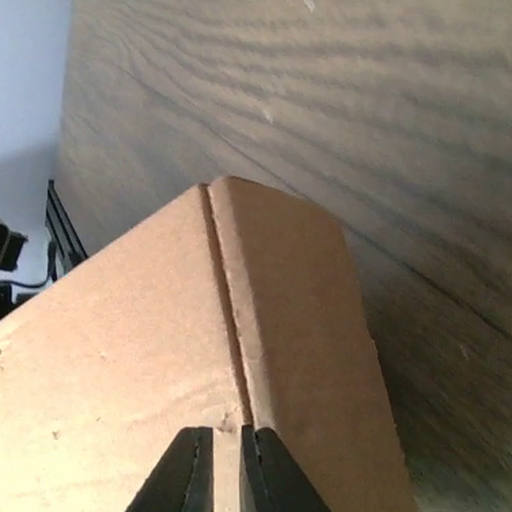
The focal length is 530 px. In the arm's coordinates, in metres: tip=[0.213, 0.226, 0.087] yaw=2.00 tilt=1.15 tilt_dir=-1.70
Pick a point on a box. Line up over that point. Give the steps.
Box: at (217, 319)
Spot straight below the gripper: (324, 443)
Error right in the picture ≈ -0.012 m
Error up in the picture ≈ 0.024 m
Picture right, in the arm's axes = (cos(yaw), sin(yaw)) = (cos(2.00), sin(2.00)) = (-0.416, 0.909)
Picture up, in the arm's axes = (-sin(yaw), cos(yaw)) = (-0.909, -0.416)
Move = error right × picture right + error up × picture up = -0.012 × (-0.416, 0.909) + 0.024 × (-0.909, -0.416) = (-0.017, -0.021) m
Goal = tip + move = (0.213, 0.226) + (-0.017, -0.021) = (0.196, 0.205) m
Distance to move = √((-0.017)² + (-0.021)²) = 0.027 m
Lined up before moving (within 0.02 m)? 0.027 ≥ 0.02, so no
